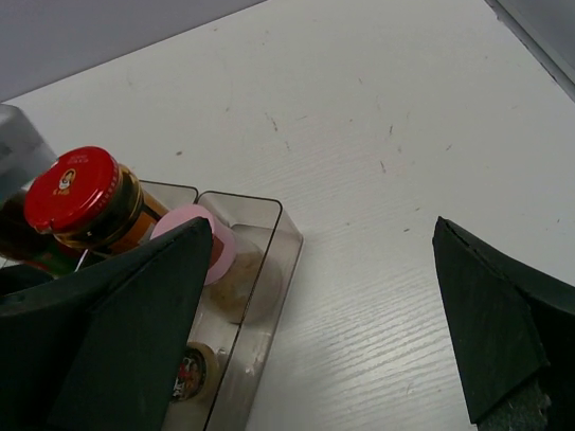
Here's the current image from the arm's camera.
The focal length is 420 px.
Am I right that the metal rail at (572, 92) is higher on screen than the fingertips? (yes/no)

Yes

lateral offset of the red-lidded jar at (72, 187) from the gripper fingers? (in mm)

Left by 169 mm

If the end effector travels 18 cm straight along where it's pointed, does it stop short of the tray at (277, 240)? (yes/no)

No

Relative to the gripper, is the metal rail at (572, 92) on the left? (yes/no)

No

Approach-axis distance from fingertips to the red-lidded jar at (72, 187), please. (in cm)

8.5 cm

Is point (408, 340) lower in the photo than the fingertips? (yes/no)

Yes

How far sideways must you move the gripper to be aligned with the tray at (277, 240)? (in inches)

Left by 1.6 in

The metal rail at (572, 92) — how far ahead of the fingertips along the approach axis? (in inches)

9.8 in

